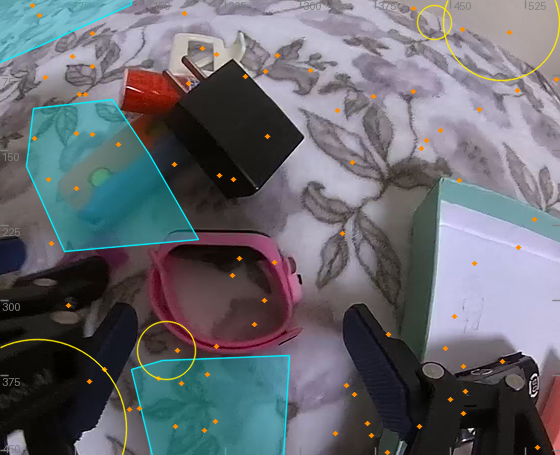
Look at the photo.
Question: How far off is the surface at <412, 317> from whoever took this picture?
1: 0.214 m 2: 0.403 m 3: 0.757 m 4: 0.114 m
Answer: 4

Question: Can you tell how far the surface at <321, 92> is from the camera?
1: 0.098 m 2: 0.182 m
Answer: 2

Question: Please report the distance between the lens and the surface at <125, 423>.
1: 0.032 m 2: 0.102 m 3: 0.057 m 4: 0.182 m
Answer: 2

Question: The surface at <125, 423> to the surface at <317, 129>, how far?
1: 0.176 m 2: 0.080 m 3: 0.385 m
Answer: 1

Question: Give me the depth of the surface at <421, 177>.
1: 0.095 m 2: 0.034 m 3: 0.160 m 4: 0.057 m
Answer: 3

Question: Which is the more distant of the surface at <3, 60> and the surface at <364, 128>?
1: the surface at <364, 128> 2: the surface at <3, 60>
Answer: 2

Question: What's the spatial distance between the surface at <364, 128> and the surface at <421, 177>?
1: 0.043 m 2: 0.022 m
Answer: 1

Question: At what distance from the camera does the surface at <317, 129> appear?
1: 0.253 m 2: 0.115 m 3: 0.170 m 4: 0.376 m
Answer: 3

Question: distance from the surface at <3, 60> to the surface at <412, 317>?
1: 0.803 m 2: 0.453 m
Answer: 2

